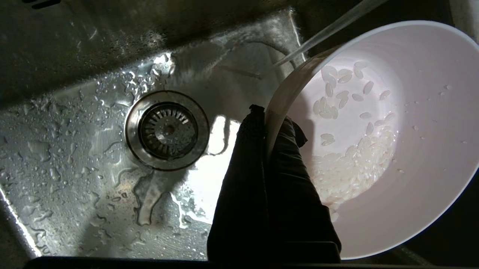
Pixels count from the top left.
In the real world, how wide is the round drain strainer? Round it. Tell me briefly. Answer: The physical width of the round drain strainer comes out to 11 centimeters.
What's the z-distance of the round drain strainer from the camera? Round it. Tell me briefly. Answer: In this image, the depth of the round drain strainer is roughly 34 centimeters.
